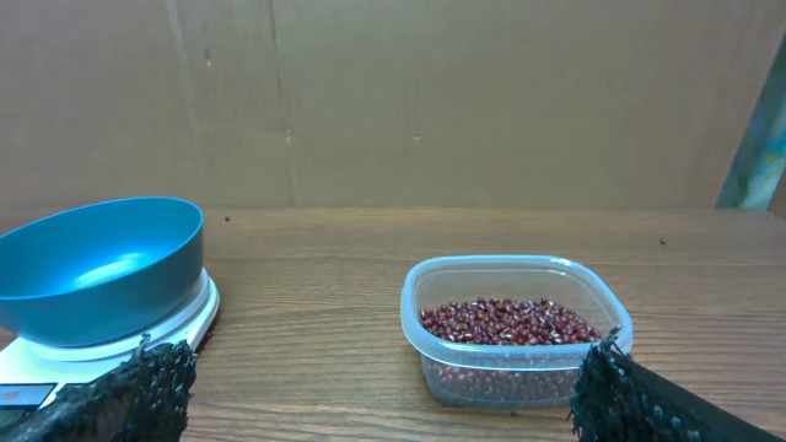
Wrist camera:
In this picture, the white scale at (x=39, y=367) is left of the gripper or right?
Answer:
Left.
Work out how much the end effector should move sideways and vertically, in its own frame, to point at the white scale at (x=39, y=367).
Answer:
Left 10.8 inches and down 6.4 inches.
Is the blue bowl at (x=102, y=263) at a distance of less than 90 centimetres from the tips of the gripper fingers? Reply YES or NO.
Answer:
YES.
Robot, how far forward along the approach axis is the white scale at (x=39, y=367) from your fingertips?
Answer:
Around 6.3 inches.
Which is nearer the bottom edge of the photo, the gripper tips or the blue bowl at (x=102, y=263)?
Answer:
The gripper tips.
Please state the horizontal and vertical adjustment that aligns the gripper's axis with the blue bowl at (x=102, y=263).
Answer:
Left 11.3 inches and down 5.2 inches.
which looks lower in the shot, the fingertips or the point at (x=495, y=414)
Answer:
The point at (x=495, y=414).
